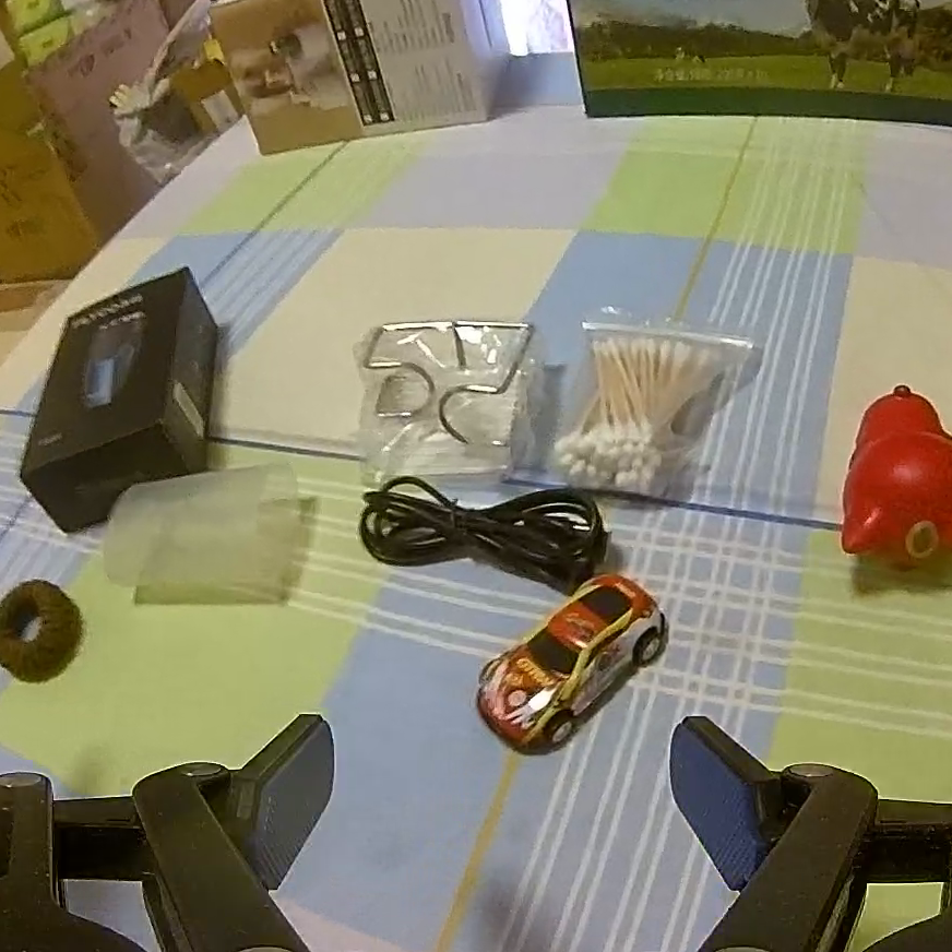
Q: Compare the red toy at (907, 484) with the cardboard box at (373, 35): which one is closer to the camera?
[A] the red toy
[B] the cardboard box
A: [A] the red toy
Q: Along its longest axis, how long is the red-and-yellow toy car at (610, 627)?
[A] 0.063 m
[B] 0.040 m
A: [A] 0.063 m
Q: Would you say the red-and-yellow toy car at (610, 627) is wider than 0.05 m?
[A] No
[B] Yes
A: [A] No
